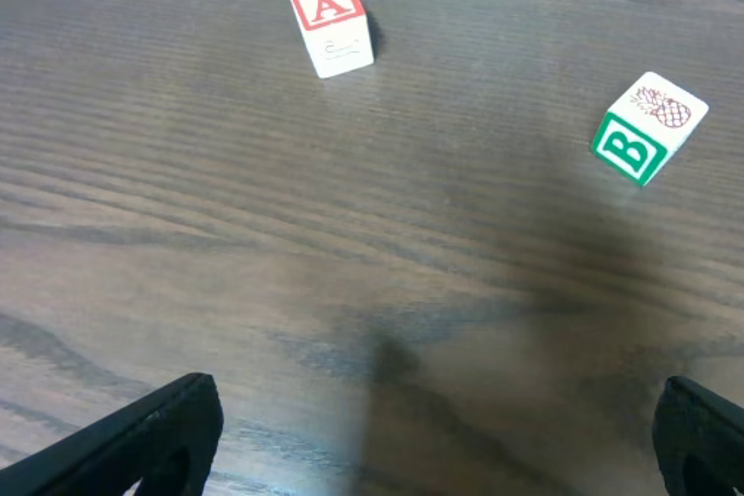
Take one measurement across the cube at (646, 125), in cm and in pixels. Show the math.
Real size ≈ 3.1 cm
Edge pixels: (616, 102), (678, 149)
Apparent size = √((678 - 616)² + (149 - 102)²) = 78 px
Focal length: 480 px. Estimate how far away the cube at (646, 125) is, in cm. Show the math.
Distance from the camera = focal length × real size / apparent size = 480 × 3.1 / 78 = 19.1 cm
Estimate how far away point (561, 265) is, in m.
0.198
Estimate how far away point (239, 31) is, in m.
0.263
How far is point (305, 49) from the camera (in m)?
0.256
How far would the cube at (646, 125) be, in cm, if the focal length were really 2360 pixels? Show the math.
Distance from the camera = focal length × real size / apparent size = 2360 × 3.1 / 78 = 93.8 cm
